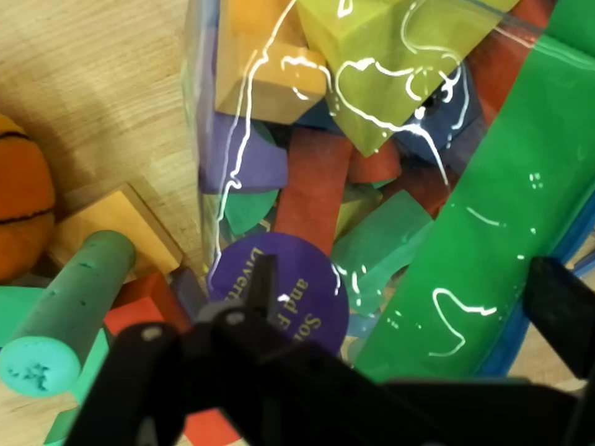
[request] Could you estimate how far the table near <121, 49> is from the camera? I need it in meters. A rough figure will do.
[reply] 0.31 meters
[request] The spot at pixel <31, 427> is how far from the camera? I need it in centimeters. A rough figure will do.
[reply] 44 centimeters
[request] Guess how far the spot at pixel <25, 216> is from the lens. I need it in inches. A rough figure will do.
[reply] 11 inches
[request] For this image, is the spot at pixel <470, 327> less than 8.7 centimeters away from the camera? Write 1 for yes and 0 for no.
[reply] 0
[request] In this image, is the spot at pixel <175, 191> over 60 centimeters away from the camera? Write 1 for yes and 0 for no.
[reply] 0
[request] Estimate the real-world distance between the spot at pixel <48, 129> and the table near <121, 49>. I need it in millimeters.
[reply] 79 millimeters
